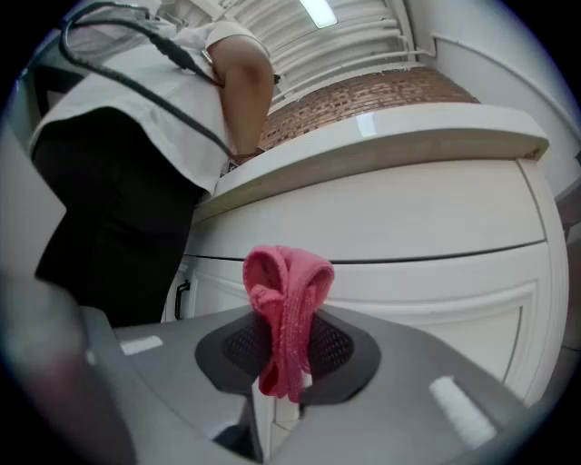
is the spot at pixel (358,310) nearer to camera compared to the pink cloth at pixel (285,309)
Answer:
no
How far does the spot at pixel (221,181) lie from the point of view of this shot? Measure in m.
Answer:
0.224
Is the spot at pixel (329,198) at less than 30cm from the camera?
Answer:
yes
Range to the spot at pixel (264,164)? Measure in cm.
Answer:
16.2
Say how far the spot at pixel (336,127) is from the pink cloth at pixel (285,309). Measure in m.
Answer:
0.170
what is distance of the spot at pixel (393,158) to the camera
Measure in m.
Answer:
0.105
